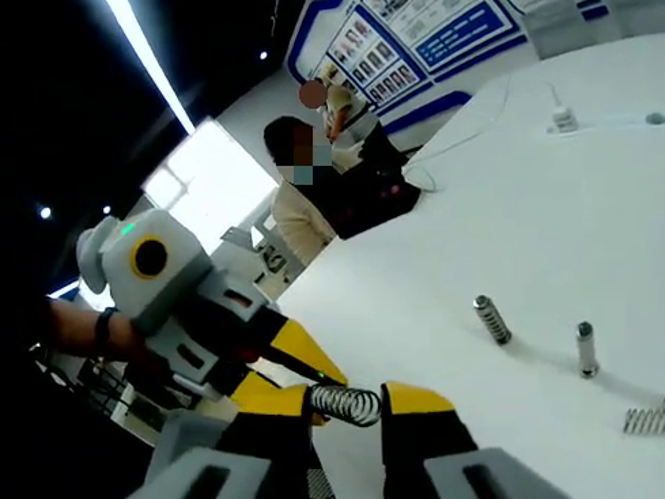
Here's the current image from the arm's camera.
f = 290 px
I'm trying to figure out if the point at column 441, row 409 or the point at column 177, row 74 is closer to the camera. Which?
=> The point at column 441, row 409 is closest.
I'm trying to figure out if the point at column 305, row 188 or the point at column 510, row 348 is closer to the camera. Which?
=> The point at column 510, row 348 is closest.
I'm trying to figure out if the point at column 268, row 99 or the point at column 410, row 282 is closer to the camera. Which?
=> The point at column 410, row 282 is closest.
